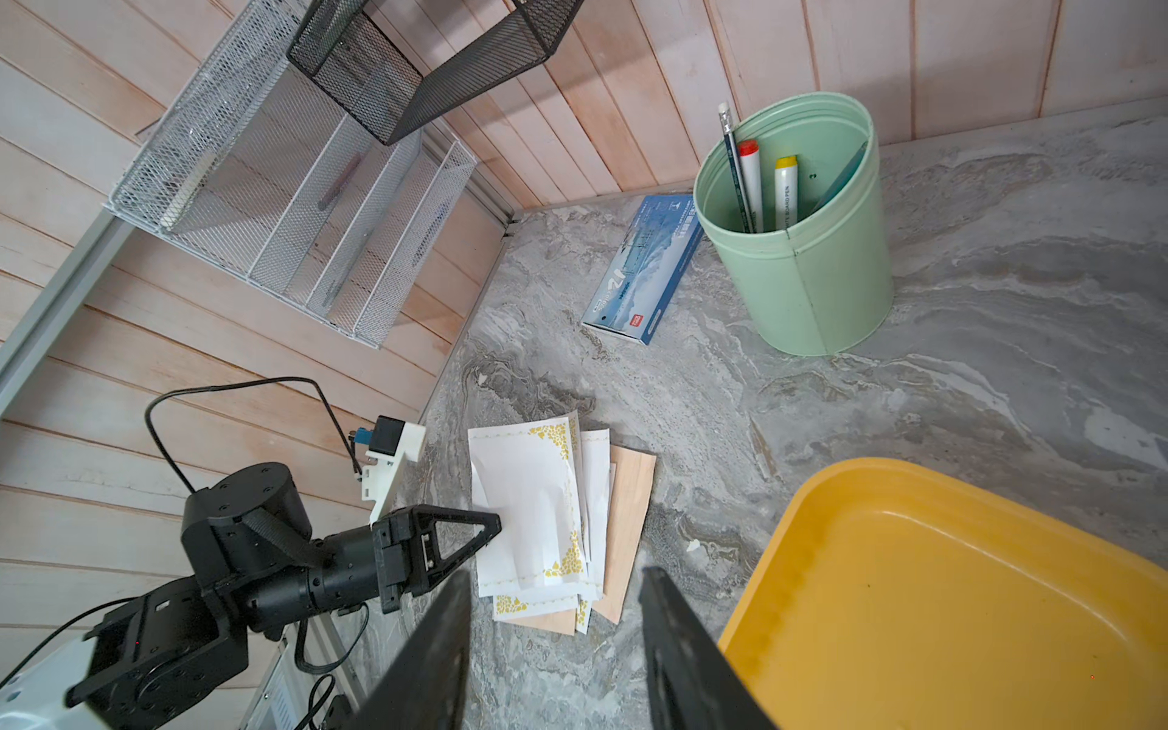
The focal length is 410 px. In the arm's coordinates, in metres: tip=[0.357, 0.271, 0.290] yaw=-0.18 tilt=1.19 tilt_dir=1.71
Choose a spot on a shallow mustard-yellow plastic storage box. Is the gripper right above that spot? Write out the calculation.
Shallow mustard-yellow plastic storage box: at (931, 606)
Spot straight below the gripper: (811, 643)
Error right in the picture ≈ 0.069 m
Error up in the picture ≈ 0.016 m
Picture right, in the arm's axes = (cos(yaw), sin(yaw)) = (cos(-0.18), sin(-0.18)) = (0.984, -0.179)
Picture up, in the arm's axes = (-sin(yaw), cos(yaw)) = (0.179, 0.984)
Move = error right · picture right + error up · picture up = 0.069 · (0.984, -0.179) + 0.016 · (0.179, 0.984) = (0.071, 0.003) m
New position = tip + move = (0.357, 0.271) + (0.071, 0.003) = (0.428, 0.274) m
Length of the move = √(0.071² + 0.003²) = 0.071 m
Lined up (within 0.02 m)? 0.071 ≥ 0.02, so no
